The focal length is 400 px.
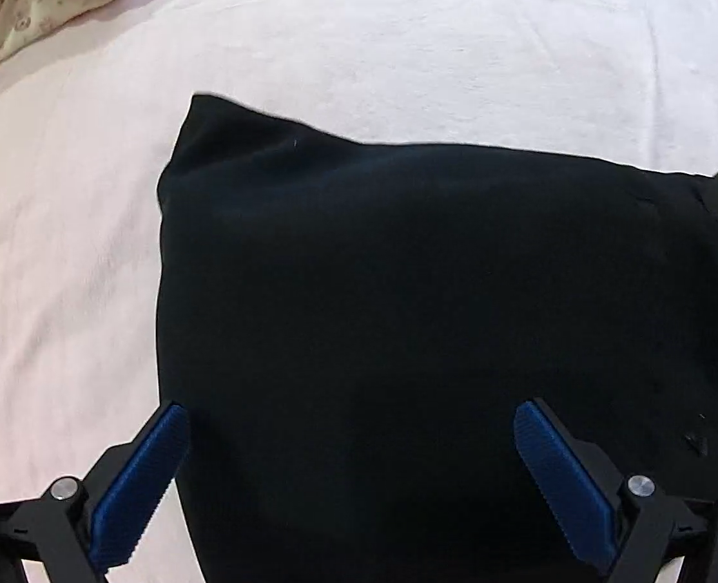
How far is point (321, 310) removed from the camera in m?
0.15

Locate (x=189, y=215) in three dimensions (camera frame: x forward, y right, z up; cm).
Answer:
(16.2, -7.5, 3.4)

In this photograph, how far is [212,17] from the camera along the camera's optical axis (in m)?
0.23

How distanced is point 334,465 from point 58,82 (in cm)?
32.9

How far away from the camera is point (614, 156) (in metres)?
0.20

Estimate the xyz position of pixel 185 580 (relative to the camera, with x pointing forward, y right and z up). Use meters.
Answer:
(0.135, -0.080, -0.135)

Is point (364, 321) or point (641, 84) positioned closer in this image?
point (364, 321)

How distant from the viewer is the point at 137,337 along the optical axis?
0.17m

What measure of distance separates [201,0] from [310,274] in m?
0.26

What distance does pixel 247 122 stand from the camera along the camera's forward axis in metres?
0.18

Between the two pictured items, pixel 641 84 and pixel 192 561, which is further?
pixel 641 84

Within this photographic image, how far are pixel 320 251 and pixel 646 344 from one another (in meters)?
0.15

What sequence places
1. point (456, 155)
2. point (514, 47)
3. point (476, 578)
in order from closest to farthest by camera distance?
point (476, 578)
point (456, 155)
point (514, 47)

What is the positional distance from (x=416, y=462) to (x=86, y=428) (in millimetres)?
156

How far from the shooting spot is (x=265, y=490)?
0.13m

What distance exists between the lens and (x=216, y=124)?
181 millimetres

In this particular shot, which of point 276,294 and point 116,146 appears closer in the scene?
point 276,294

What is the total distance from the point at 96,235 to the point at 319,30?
0.19 meters

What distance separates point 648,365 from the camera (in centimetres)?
14.2

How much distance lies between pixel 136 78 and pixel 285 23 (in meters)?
0.11

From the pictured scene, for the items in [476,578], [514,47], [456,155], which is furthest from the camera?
[514,47]

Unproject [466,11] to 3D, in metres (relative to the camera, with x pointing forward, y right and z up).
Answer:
(0.234, 0.081, 0.208)

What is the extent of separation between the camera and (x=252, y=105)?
201 mm
